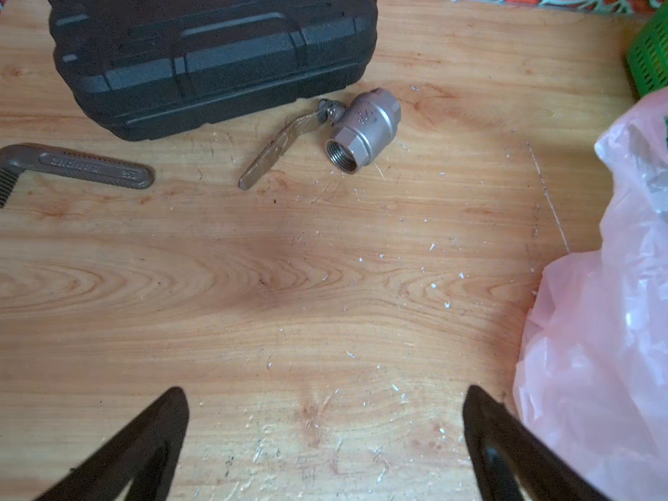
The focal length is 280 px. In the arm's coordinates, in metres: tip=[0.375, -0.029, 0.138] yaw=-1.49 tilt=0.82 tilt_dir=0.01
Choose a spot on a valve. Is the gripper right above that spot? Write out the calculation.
Valve: pixel (363, 128)
Spot straight below the gripper: (308, 374)
Offset right in the image ~ 0.040 m
Offset up in the image ~ 0.171 m
Image right, in the arm's axes = (cos(yaw), sin(yaw)) = (cos(-1.49), sin(-1.49)) = (0.081, -0.997)
Image up, in the arm's axes = (-sin(yaw), cos(yaw)) = (0.997, 0.081)
Move = offset right * image right + offset up * image up = 0.040 * (0.081, -0.997) + 0.171 * (0.997, 0.081) = (0.174, -0.026) m
New position = tip + move = (0.375, -0.029) + (0.174, -0.026) = (0.549, -0.055) m
Distance to move = sqrt(0.174**2 + (-0.026)**2) = 0.176 m
Lined up (within 0.02 m)? 0.176 >= 0.02, so no
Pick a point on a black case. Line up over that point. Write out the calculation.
Black case: pixel (211, 61)
Spot straight below the gripper: (308, 374)
Offset right in the image ~ -0.076 m
Offset up in the image ~ 0.202 m
Image right, in the arm's axes = (cos(yaw), sin(yaw)) = (cos(-1.49), sin(-1.49)) = (0.081, -0.997)
Image up, in the arm's axes = (-sin(yaw), cos(yaw)) = (0.997, 0.081)
Move = offset right * image right + offset up * image up = -0.076 * (0.081, -0.997) + 0.202 * (0.997, 0.081) = (0.195, 0.092) m
New position = tip + move = (0.375, -0.029) + (0.195, 0.092) = (0.570, 0.063) m
Distance to move = sqrt(0.195**2 + 0.092**2) = 0.216 m
Already lined up (within 0.02 m)? 0.216 >= 0.02, so no
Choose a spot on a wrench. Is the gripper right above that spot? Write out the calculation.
Wrench: pixel (63, 172)
Spot straight below the gripper: (308, 374)
Offset right in the image ~ -0.206 m
Offset up in the image ~ 0.147 m
Image right, in the arm's axes = (cos(yaw), sin(yaw)) = (cos(-1.49), sin(-1.49)) = (0.081, -0.997)
Image up, in the arm's axes = (-sin(yaw), cos(yaw)) = (0.997, 0.081)
Move = offset right * image right + offset up * image up = -0.206 * (0.081, -0.997) + 0.147 * (0.997, 0.081) = (0.130, 0.217) m
New position = tip + move = (0.375, -0.029) + (0.130, 0.217) = (0.505, 0.188) m
Distance to move = sqrt(0.130**2 + 0.217**2) = 0.253 m
Lined up (within 0.02 m)? 0.253 >= 0.02, so no
